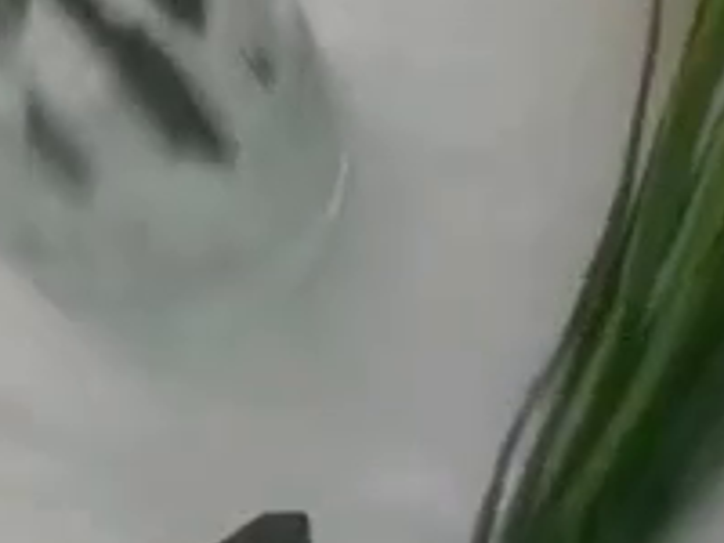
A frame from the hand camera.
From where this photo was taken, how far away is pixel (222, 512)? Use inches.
7.3 inches
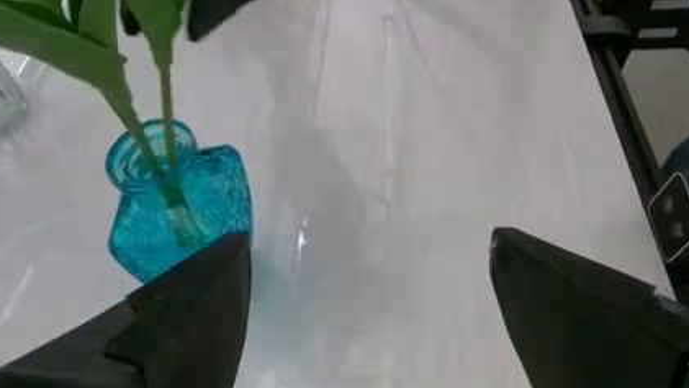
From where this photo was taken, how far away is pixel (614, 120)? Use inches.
16.4 inches
